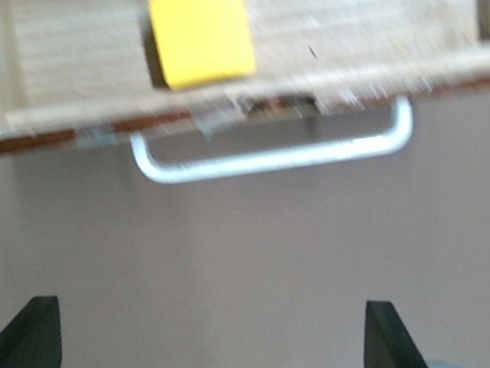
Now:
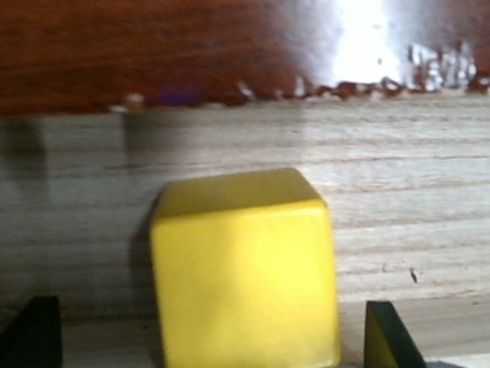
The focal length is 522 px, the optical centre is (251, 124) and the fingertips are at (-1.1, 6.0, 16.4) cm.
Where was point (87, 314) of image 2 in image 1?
[125, 89]
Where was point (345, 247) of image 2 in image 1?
[270, 37]
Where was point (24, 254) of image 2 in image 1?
[84, 56]
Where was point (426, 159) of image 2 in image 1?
out of view
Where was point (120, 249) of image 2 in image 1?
[138, 49]
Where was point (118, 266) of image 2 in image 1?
[139, 61]
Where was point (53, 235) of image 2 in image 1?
[99, 43]
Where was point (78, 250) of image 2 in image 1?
[114, 52]
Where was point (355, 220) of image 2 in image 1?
[273, 20]
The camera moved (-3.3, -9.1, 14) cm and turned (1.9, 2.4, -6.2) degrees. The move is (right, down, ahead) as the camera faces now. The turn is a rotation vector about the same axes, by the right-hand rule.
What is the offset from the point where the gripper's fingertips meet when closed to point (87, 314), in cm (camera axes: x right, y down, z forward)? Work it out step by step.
Match in image 1: (125, 89)
Lens distortion: small
Corrected for the turn = (125, 89) rotated by (-1.9, -2.4, 6.2) degrees = (106, 91)
Shift in y = 91 − 314 = -223 px
Pixels from centre = 91 − 124 = -33 px
Depth = (focal length × move down − pixels from centre × move ahead) ÷ shift = (522 × (-9.1) − (-33) × 14) ÷ (-223) = (-4750.2 − (-462)) ÷ (-223) = -4288.2 ÷ (-223) = 19.2 cm
Right of the camera = (x − centre x) × depth ÷ focal length = (87 − 251) × 19.2 ÷ 522 = -6.0 cm
Down from the camera = (y − centre y) × depth ÷ focal length = (314 − 124) × 19.2 ÷ 522 = 7.0 cm
From the fingertips = (right, down, depth) − fingertips = (-6.0, 7.0, 19.2) − (-1.1, 6.0, 16.4) = (-4.9, 1.0, 2.8) cm
Is that point where the fingertips would close? no
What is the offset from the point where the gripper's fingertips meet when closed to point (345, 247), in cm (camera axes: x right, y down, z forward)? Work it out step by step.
Match in image 1: (270, 37)
Lens distortion: small
Corrected for the turn = (270, 37) rotated by (-1.9, -2.4, 6.2) degrees = (256, 56)
Shift in y = 56 − 247 = -191 px
Pixels from centre = 56 − 124 = -68 px
Depth = (focal length × move down − pixels from centre × move ahead) ÷ shift = (522 × (-9.1) − (-68) × 14) ÷ (-191) = (-4750.2 − (-952)) ÷ (-191) = -3798.2 ÷ (-191) = 19.9 cm
Right of the camera = (x − centre x) × depth ÷ focal length = (345 − 251) × 19.9 ÷ 522 = 3.6 cm
Down from the camera = (y − centre y) × depth ÷ focal length = (247 − 124) × 19.9 ÷ 522 = 4.7 cm
From the fingertips = (right, down, depth) − fingertips = (3.6, 4.7, 19.9) − (-1.1, 6.0, 16.4) = (4.7, -1.3, 3.5) cm
Is that point where the fingertips would close? no
